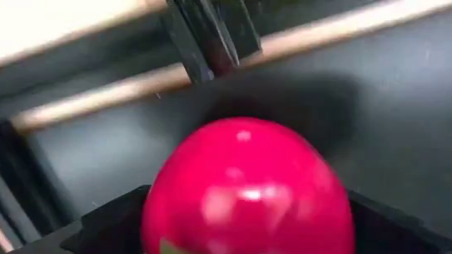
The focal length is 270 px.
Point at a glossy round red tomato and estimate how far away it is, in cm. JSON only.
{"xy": [246, 202], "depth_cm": 6.9}
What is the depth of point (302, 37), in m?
0.098
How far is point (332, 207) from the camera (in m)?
0.075
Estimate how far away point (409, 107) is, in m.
0.106
